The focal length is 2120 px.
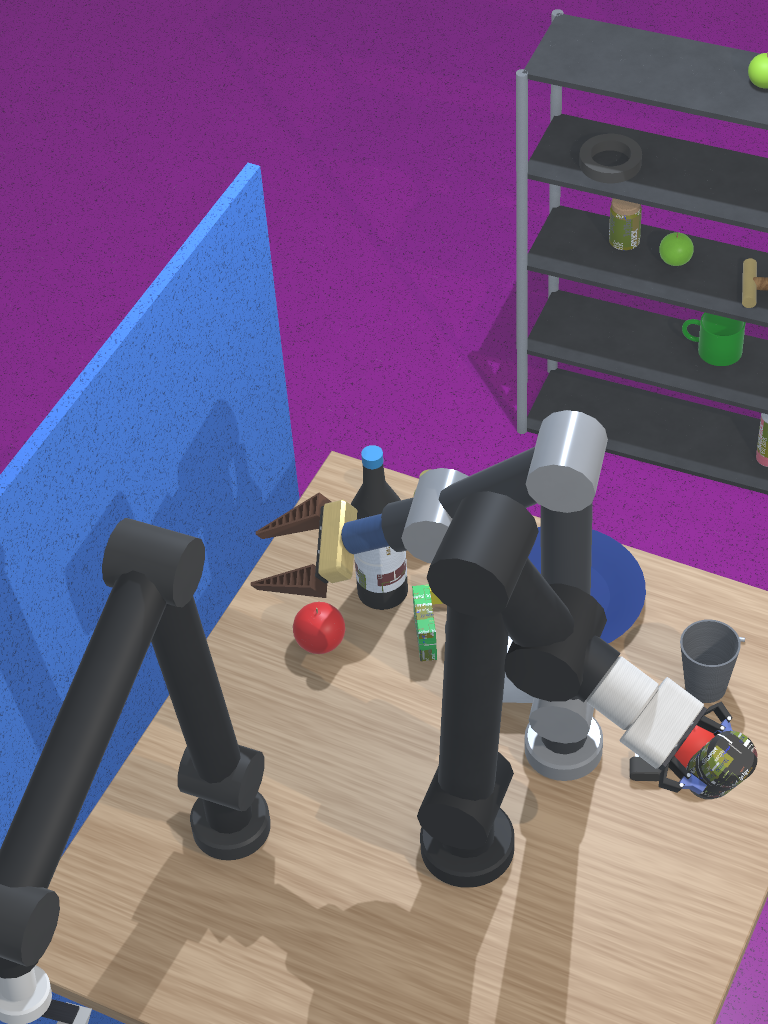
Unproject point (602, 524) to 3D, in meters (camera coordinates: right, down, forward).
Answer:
(0.443, 0.025, 4.297)

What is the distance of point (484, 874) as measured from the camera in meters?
2.81

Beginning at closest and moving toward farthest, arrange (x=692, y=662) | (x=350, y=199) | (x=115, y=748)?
(x=692, y=662) < (x=115, y=748) < (x=350, y=199)

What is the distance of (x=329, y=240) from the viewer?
4.91m

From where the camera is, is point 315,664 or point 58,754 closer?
point 58,754

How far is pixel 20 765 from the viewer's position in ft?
9.43

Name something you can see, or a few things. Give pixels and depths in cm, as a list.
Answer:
- cup [708,658]: 302.8 cm
- box [424,623]: 304.6 cm

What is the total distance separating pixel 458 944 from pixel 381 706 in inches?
15.78

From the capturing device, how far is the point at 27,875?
7.354ft

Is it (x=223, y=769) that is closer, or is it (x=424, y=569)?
(x=223, y=769)

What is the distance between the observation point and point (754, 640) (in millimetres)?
3080

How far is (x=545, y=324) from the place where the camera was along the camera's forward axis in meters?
4.34

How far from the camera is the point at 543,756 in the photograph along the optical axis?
2922 millimetres

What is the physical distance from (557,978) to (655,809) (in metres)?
0.29

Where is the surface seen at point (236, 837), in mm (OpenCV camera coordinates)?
(-199, 439, 2859)

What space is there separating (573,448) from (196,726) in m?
0.59

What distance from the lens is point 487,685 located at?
2.53 meters

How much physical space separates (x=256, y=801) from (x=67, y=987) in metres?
0.35
